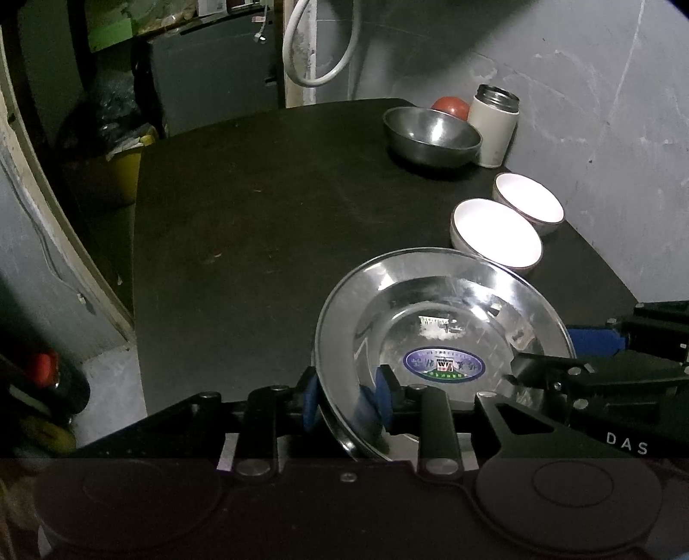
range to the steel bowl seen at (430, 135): 38.0 cm
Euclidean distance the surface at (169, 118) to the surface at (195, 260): 96.7 cm
